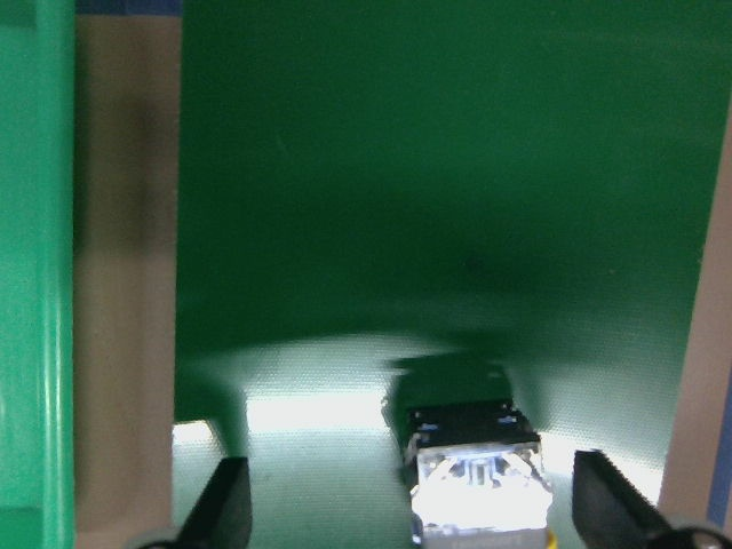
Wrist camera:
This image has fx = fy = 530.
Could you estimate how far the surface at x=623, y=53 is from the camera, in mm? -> The camera is 145mm from the surface at x=623, y=53.
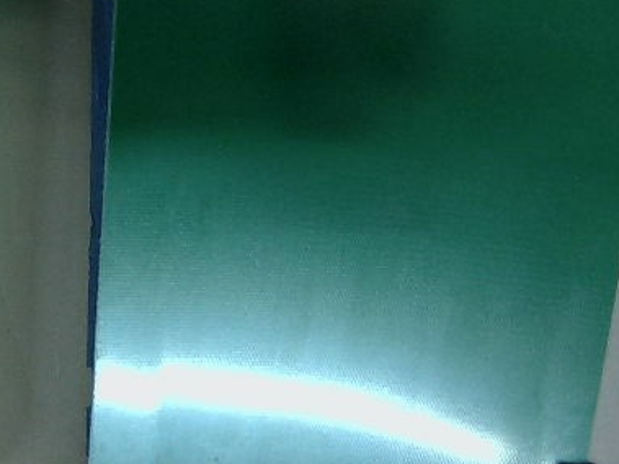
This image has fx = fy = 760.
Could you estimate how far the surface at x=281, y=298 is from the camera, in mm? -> The camera is 219mm from the surface at x=281, y=298.
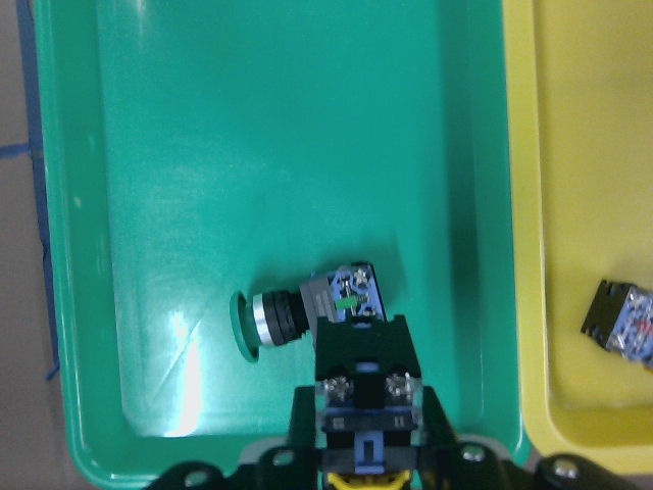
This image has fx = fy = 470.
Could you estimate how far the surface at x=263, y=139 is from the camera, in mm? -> The camera is 268mm from the surface at x=263, y=139.
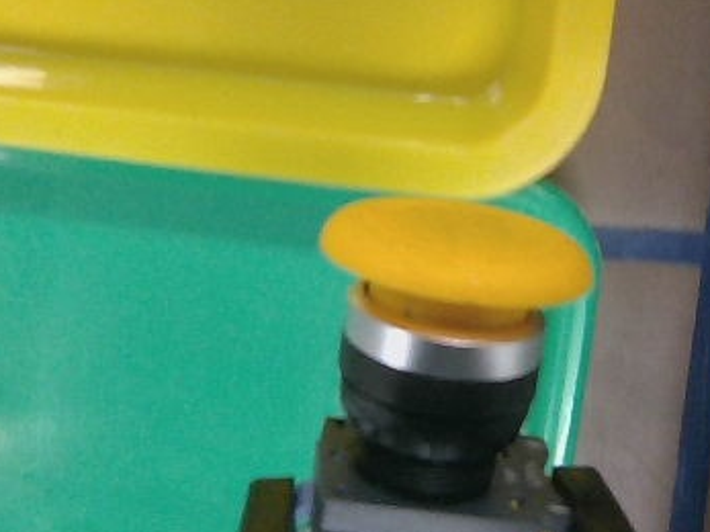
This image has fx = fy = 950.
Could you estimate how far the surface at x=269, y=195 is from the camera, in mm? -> The camera is 286mm from the surface at x=269, y=195.
